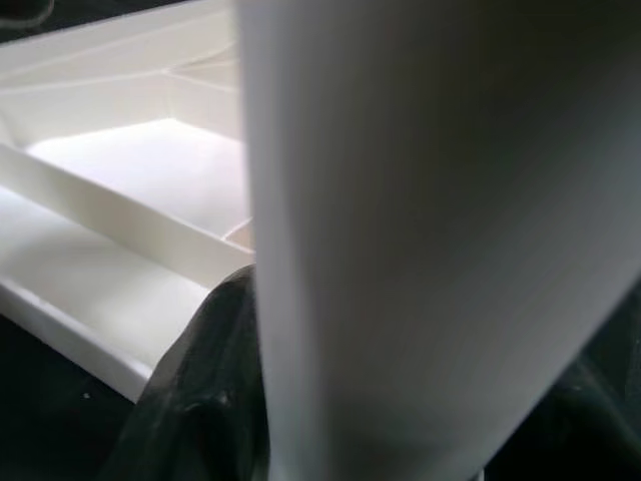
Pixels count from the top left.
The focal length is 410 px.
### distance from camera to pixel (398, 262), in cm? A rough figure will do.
about 5 centimetres

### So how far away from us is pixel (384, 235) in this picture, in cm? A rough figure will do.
about 5 centimetres

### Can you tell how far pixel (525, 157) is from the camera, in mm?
about 43 millimetres

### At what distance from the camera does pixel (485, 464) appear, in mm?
about 63 millimetres

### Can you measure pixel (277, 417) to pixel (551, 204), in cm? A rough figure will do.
about 5 centimetres

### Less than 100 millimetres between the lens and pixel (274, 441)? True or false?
true

